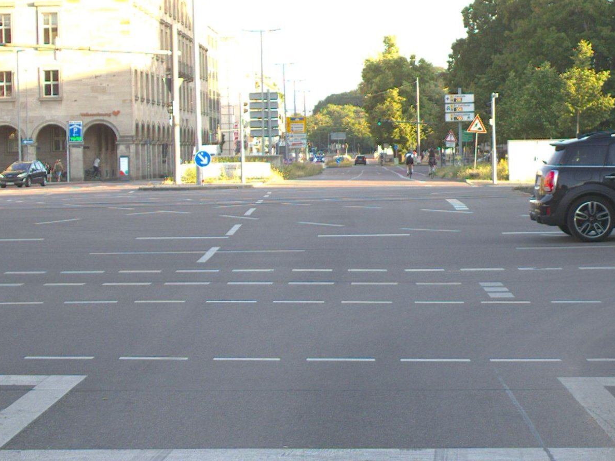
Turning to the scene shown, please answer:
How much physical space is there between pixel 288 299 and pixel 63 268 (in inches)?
209

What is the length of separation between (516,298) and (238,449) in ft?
29.5

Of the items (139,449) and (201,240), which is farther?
(201,240)

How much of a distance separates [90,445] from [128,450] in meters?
0.34

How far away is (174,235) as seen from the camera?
2894cm

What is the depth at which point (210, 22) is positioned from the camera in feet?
212

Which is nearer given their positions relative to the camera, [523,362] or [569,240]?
[523,362]

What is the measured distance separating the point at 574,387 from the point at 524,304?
580 cm

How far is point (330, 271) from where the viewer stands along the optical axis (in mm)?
21618

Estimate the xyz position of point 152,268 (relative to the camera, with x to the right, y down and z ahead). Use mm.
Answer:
(-1952, 478, 22499)

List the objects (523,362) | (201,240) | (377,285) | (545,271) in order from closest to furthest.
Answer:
(523,362), (377,285), (545,271), (201,240)

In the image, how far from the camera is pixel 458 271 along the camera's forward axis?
2145cm

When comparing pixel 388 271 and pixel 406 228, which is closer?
pixel 388 271

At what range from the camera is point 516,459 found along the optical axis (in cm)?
908

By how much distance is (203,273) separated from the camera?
21.6 m

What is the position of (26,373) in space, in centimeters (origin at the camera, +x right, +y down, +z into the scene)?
(-197, 99, 1258)

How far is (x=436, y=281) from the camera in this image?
20381 mm

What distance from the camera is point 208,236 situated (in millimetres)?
28786

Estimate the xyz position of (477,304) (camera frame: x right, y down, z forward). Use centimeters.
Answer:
(168, 73, 1765)

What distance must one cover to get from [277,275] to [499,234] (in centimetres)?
757

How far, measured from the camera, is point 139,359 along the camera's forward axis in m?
13.4

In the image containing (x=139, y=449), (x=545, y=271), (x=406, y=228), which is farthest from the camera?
(x=406, y=228)

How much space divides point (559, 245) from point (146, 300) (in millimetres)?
9174
